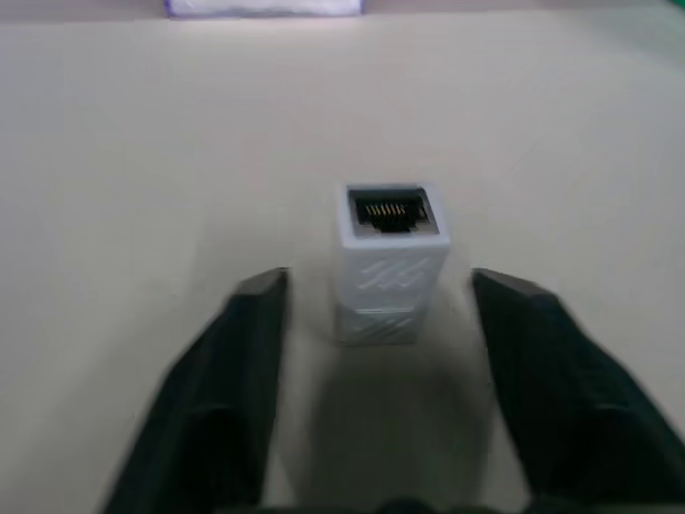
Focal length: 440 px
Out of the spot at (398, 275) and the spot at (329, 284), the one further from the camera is the spot at (329, 284).
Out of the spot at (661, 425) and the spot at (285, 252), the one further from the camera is the spot at (285, 252).
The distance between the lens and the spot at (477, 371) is 96 millimetres.
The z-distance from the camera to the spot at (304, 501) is 79 millimetres.
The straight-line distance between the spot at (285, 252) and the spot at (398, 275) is 39 millimetres.
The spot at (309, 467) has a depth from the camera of 83 millimetres.
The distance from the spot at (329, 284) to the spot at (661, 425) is 71 millimetres.
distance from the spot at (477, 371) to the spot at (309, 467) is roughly 41 millimetres
